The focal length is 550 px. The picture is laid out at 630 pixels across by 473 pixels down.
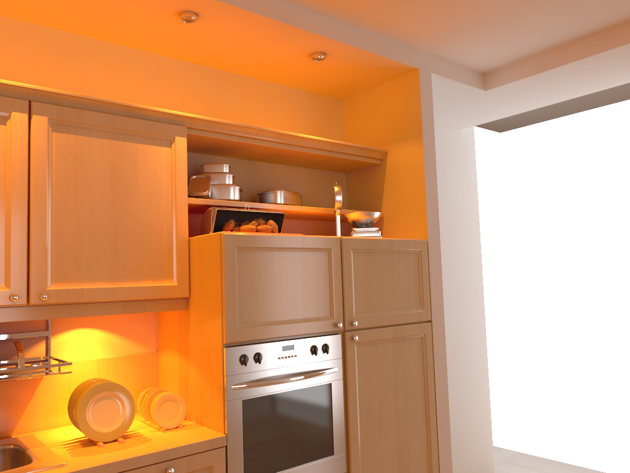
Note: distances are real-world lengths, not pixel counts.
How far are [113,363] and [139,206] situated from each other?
713 millimetres

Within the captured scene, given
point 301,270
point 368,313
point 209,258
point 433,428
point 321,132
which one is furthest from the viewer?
point 321,132

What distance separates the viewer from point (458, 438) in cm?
377

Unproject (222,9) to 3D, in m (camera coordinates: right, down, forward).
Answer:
(-0.37, -0.91, 2.19)

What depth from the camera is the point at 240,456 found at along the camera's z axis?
2.02m

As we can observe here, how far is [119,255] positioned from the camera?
2068 millimetres

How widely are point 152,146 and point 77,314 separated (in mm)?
709

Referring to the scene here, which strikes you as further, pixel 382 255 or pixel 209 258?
pixel 382 255

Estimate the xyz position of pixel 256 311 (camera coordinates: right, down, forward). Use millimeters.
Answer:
(-228, 293, 2122)

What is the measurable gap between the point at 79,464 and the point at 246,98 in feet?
6.24

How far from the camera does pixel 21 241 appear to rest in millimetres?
1854

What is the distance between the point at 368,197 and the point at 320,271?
93 cm

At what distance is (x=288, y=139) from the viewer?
264 cm

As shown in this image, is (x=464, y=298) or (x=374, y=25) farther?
(x=464, y=298)

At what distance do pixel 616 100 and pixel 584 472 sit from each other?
2749 mm

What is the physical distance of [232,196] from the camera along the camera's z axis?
2498 millimetres

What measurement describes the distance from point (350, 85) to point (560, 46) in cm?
113

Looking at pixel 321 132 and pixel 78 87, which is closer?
pixel 78 87

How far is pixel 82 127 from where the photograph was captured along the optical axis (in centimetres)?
202

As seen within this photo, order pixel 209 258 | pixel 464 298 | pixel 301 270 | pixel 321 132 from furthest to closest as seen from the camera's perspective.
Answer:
pixel 464 298, pixel 321 132, pixel 301 270, pixel 209 258

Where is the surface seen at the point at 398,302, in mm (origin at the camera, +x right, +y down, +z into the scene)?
(406, 320, 2641)

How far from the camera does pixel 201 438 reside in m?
1.95

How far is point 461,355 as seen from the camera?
12.7ft
